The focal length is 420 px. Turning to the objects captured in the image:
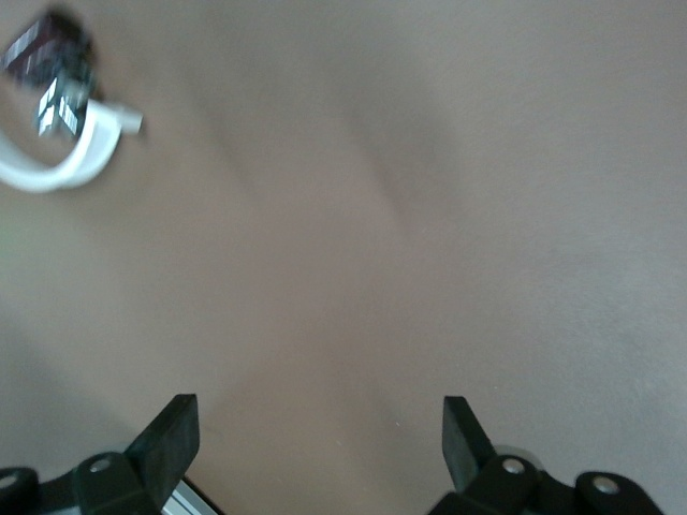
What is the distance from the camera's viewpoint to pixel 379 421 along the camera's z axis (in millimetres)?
320

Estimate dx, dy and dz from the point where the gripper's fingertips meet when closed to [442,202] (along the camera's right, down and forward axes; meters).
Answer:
(0.069, -0.099, 0.089)

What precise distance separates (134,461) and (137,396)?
329 mm

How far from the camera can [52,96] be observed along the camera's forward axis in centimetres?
29.3

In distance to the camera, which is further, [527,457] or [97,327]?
[97,327]

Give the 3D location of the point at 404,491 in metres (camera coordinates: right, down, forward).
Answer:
(0.046, 0.187, 0.336)

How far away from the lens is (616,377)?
0.837 ft

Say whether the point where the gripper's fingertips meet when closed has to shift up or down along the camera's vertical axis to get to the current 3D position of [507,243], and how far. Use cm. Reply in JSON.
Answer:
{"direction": "up", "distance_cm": 7.4}

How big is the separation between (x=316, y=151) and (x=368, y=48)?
6.8cm

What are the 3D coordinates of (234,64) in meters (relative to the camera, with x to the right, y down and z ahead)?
(-0.072, -0.126, 0.265)

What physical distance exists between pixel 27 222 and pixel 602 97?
0.447 m

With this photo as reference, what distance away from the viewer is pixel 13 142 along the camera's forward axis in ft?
1.122

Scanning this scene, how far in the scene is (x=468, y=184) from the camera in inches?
9.66

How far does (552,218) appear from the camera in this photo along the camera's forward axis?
237mm

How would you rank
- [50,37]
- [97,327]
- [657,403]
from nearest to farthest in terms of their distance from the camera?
[657,403]
[50,37]
[97,327]

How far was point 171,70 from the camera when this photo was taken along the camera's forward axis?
0.279 m

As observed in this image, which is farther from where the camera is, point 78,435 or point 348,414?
point 78,435

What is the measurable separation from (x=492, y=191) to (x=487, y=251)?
0.121ft

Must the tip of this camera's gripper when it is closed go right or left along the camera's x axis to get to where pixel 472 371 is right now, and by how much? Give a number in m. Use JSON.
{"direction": "right", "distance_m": 0.096}

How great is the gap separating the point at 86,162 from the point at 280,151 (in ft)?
0.491

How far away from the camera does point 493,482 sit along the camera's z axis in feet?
0.323

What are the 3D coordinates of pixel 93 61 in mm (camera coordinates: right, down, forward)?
(-181, -144, 295)

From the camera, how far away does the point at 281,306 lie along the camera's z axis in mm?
314

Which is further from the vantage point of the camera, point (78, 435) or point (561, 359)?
point (78, 435)

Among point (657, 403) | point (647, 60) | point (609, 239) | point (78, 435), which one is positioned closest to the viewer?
point (647, 60)

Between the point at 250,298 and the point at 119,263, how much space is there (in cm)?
12.5

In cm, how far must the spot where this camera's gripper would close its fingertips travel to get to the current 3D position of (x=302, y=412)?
18.9
